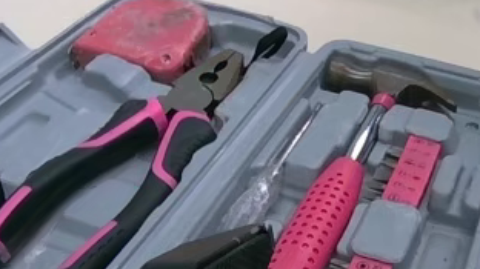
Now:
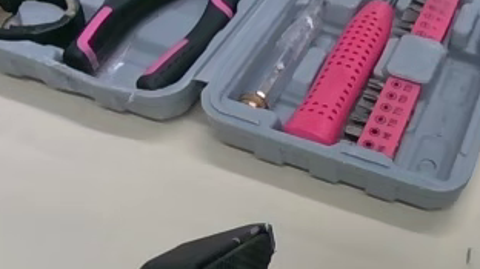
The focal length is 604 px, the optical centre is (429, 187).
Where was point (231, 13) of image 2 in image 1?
[174, 183]
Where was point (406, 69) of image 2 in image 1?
[375, 246]
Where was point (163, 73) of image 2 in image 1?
[83, 265]
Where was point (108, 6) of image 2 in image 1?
[28, 185]
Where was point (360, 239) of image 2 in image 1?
out of view
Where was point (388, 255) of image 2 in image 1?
out of view
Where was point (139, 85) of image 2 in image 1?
out of view
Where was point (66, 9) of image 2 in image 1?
out of view
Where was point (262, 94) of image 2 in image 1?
out of view
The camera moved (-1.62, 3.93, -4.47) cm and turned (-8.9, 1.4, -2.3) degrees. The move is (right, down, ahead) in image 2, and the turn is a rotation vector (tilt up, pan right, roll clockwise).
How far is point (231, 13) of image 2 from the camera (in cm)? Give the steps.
Same point in image 1: (174, 183)
Lens distortion: small
With the camera's turn undone = (174, 183) rotated by (8.9, -1.4, 2.3) degrees = (155, 77)
Disparity in x = 155 - 231 = -76 px
Pixels from centre = 155 - 429 = -274 px
Depth = (focal length * move right - pixels from centre * move ahead) / disparity = (604 * (-1.62) - (-274) * (-4.47)) / (-76) = (-978.48 - 1224.78) / (-76) = -2203.26 / (-76) = 29.0 cm
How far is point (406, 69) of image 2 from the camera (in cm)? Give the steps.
Same point in image 1: (375, 246)
Lens distortion: small
With the camera's turn undone = (375, 246) rotated by (8.9, -1.4, 2.3) degrees = (360, 149)
Disparity in y = 149 - 69 = 80 px
Pixels from centre = 149 - 187 = -38 px
Depth = (focal length * move down - pixels from centre * move ahead) / disparity = (604 * 3.93 - (-38) * (-4.47)) / 80 = (2373.72 - 169.86) / 80 = 2203.86 / 80 = 27.5 cm
